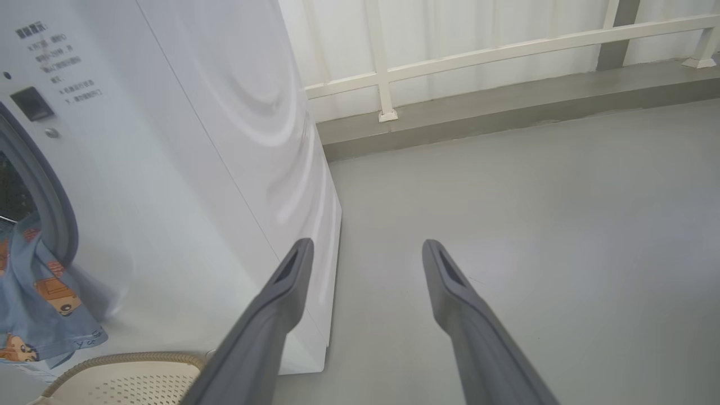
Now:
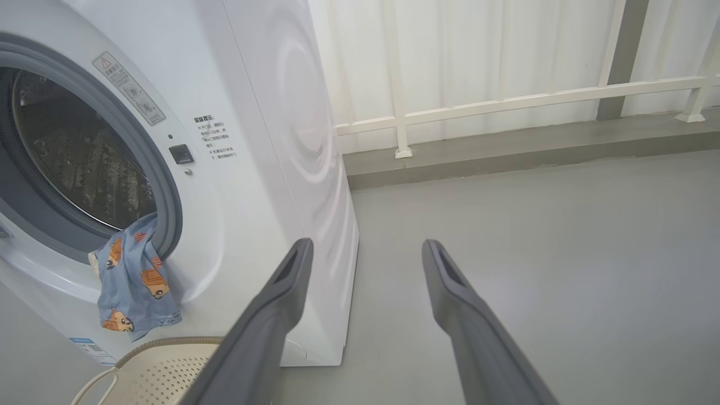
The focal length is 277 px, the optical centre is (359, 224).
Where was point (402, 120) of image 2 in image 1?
[384, 76]
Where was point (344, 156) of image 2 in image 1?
[319, 123]
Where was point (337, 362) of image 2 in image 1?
[319, 368]
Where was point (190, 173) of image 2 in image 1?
[55, 135]
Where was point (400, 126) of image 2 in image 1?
[383, 83]
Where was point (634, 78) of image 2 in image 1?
[640, 18]
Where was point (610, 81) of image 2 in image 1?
[615, 22]
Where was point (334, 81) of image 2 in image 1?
[303, 33]
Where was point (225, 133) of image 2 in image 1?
[73, 53]
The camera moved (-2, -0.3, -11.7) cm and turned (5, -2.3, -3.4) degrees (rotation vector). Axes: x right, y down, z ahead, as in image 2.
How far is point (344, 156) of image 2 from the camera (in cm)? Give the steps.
Match in image 1: (319, 123)
Lens distortion: small
With the camera's turn undone = (319, 123) rotated by (-5, 2.3, 3.4) degrees = (336, 148)
Parallax in x = 336 - 344 = -8 px, too small to triangulate
Depth by eye ~ 138.0 cm
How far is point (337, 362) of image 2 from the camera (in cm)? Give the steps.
Match in image 1: (319, 368)
Lens distortion: small
With the camera's turn undone = (319, 368) rotated by (-5, 2.3, 3.4) degrees = (319, 397)
Parallax in y = 397 - 362 = 35 px
Pixels from centre = 397 - 224 = 173 px
Depth = (focal length * move down - pixels from centre * move ahead) / parallax = (277 * (-0.3) - 173 * (-11.7)) / 35 = (-83.1 - (-2024.1)) / 35 = 1941 / 35 = 55.5 cm
